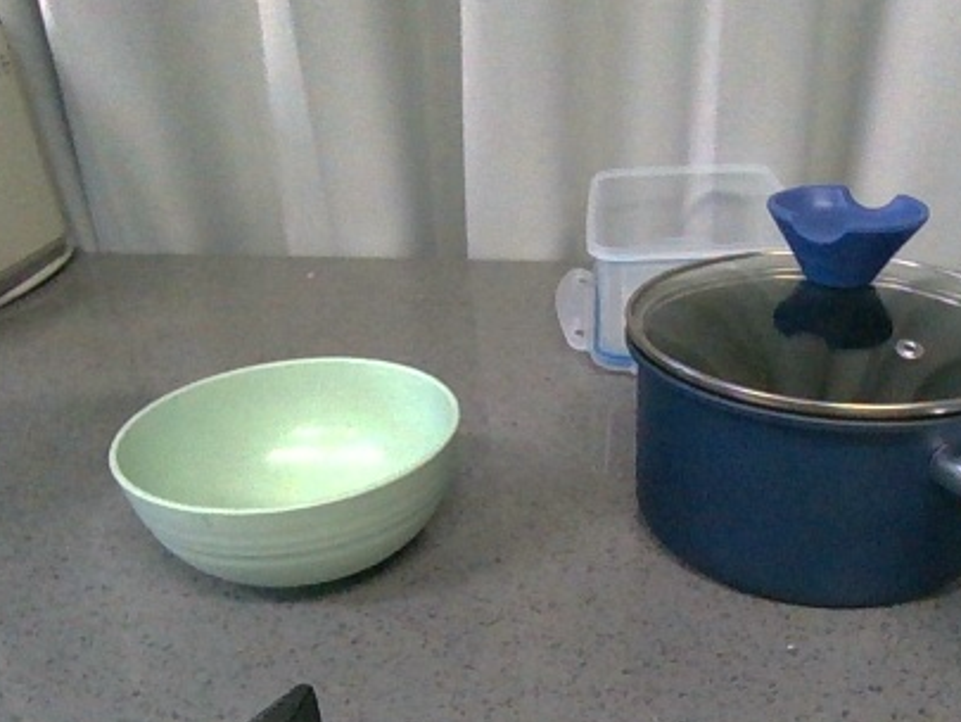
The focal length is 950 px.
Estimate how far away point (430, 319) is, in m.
0.644
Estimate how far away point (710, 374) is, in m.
0.340
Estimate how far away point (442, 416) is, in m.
0.403
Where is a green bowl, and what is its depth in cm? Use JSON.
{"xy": [285, 476], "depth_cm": 43.2}
